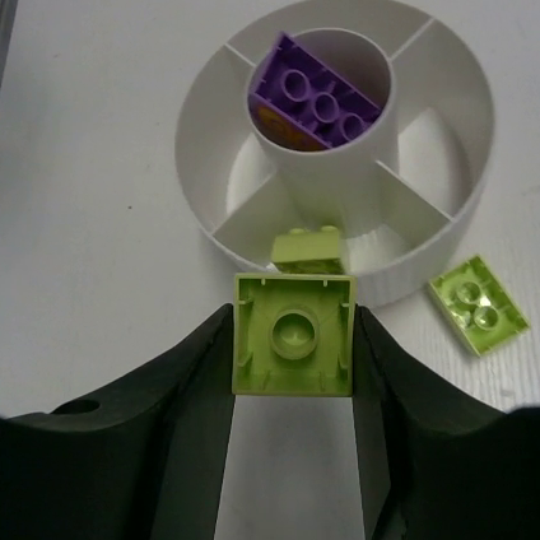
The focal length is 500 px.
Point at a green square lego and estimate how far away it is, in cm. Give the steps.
Pixel: (293, 317)
Edges: (292, 395), (295, 276)
Span in pixels = √((295 - 292)² + (395 - 276)²) = 119 px
True span ≈ 3.2 cm
Depth = focal length × true span / span in pixels = 500 × 3.2 / 119 = 13.4 cm
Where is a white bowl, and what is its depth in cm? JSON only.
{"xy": [403, 191], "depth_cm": 21.6}
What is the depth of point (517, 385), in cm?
26.6
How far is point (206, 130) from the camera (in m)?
0.263
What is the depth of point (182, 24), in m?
0.385
